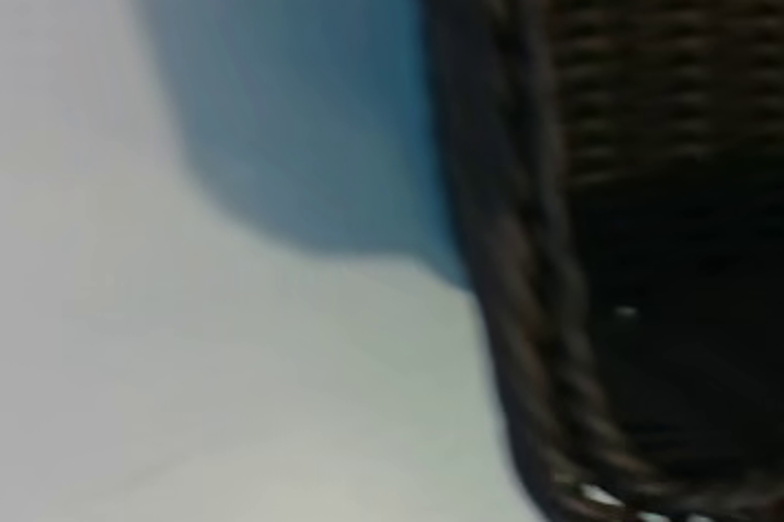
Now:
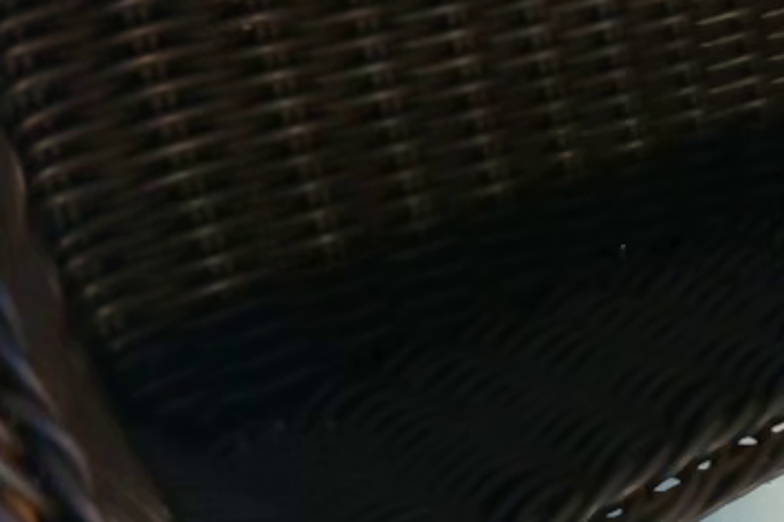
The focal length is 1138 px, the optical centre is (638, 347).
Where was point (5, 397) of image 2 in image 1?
[536, 228]
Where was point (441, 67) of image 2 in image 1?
out of view
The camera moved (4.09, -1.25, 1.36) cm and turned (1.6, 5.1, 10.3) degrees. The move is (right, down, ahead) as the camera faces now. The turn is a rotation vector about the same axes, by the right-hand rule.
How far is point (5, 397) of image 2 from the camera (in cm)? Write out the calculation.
Match in image 1: (536, 228)
Lens distortion: small
With the camera's turn undone = (536, 228) rotated by (-1.6, -5.1, -10.3) degrees = (417, 288)
Shift in x = 417 - 5 = 412 px
Pixels from centre = 417 - 638 = -221 px
Depth = (focal length * move right - pixels from centre * move ahead) / shift = (1138 * 4.09 - (-221) * 1.36) / 412 = (4654.42 - (-300.56)) / 412 = 4954.98 / 412 = 12.0 cm
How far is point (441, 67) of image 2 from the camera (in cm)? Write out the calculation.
Match in image 1: out of view, so can't triangulate
Estimated depth ~ 20.3 cm
